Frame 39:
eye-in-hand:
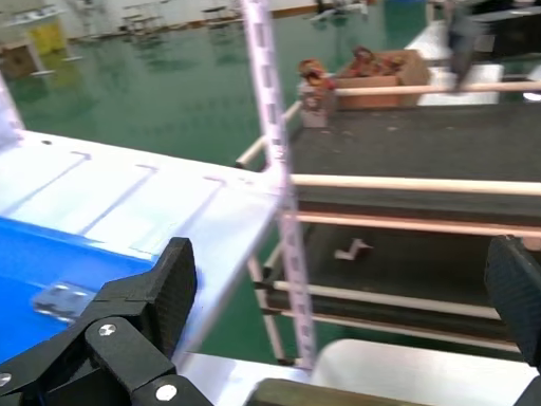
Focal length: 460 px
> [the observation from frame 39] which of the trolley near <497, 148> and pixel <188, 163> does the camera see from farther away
the trolley near <497, 148>
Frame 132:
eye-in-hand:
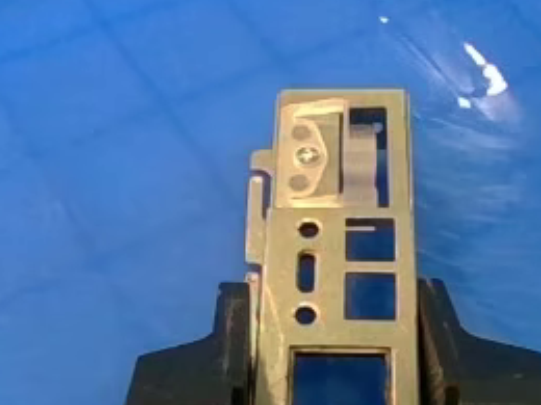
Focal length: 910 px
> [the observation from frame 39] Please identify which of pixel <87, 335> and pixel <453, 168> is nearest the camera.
pixel <87, 335>
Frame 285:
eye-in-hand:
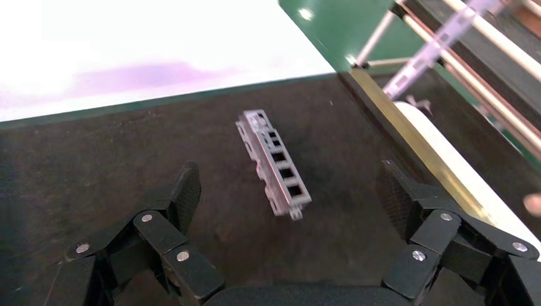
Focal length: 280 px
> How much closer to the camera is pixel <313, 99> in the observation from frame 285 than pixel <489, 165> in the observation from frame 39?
73.5 centimeters
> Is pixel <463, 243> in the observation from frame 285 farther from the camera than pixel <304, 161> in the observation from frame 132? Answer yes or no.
no
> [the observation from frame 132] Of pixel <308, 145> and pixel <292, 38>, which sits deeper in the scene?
pixel <292, 38>
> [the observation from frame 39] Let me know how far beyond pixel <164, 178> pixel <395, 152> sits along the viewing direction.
approx. 62.4 centimeters
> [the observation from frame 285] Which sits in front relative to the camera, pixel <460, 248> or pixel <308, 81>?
pixel <460, 248>
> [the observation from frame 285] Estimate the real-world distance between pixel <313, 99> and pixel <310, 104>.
approx. 1.4 centimeters
